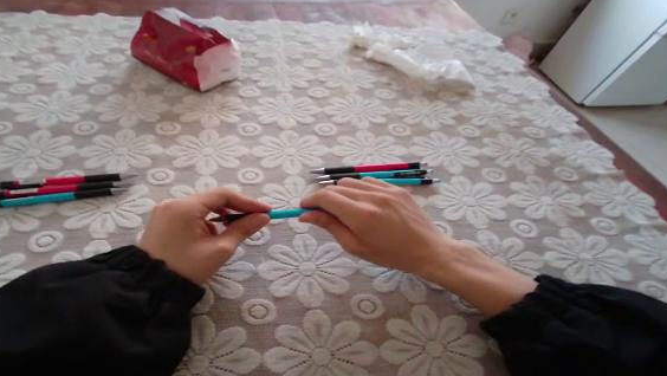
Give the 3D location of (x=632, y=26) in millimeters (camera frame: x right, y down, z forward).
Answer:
(1200, -836, 1709)

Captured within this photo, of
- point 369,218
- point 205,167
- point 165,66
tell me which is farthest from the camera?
point 165,66

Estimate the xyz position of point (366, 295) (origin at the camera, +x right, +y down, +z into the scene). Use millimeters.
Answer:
(29, 128, 317)

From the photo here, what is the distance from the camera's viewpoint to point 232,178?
1.338 feet

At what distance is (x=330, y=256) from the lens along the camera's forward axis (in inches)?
13.47

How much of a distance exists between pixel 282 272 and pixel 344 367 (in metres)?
0.118

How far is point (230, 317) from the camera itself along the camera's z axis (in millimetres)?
284

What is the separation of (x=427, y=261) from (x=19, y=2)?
0.828m

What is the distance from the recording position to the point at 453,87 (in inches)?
23.67

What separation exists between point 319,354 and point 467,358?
0.124 m

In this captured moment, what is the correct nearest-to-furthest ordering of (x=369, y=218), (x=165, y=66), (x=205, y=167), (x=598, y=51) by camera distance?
(x=369, y=218) < (x=205, y=167) < (x=165, y=66) < (x=598, y=51)

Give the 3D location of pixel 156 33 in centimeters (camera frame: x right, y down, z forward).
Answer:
(-22.9, -25.6, 50.5)

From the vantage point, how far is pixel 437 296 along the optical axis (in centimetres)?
32.6

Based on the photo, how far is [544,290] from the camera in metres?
0.281

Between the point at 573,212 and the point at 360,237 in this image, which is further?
the point at 573,212

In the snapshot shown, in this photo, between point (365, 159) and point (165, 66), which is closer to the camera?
point (365, 159)

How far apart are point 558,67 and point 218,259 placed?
242.2 cm

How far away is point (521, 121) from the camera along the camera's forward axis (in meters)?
0.557

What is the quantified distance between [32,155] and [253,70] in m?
0.327

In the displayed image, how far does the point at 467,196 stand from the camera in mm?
429

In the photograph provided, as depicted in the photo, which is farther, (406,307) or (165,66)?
(165,66)

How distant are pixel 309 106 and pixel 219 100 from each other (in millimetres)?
120

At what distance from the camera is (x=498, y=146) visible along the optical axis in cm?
50.5
